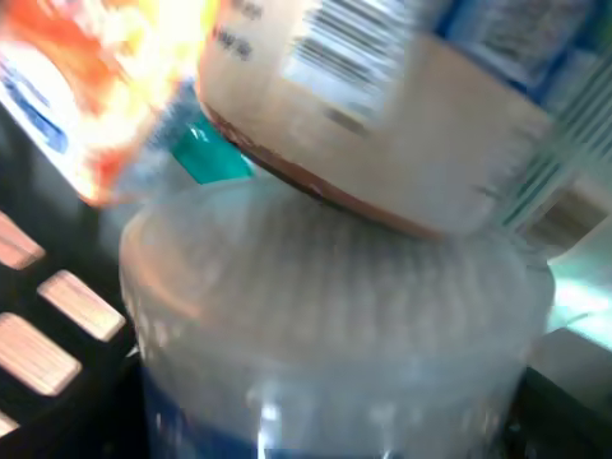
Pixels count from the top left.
**Would you say the surface at (608, 200) lies more than 200 millimeters from where the camera is?**
No.

**For this image, determine the depth of the surface at (36, 54). I need it in mm. A rough figure will do.**
102 millimeters.

**How far off is the surface at (36, 318) from whoever took this picture? I need it in mm. A rough figure will do.**
129 millimeters.

**distance from camera to the surface at (0, 49)? I need it in mm. A rough figure will do.**
106 millimeters.

**Estimate depth: the surface at (570, 199). I need it in mm. A rough figure will do.**
103 millimeters.

**Please compute the straight-line distance between the surface at (570, 199) and the surface at (36, 54). I need it in mm. A rough figure will do.**
138 millimeters.

**Given the surface at (323, 31) and the surface at (573, 265), return the one farther from the camera.**
The surface at (573, 265).

**Find the distance between the surface at (323, 31) and the surface at (573, 265). I need it in mm. A rough figure will do.**
95 millimeters.

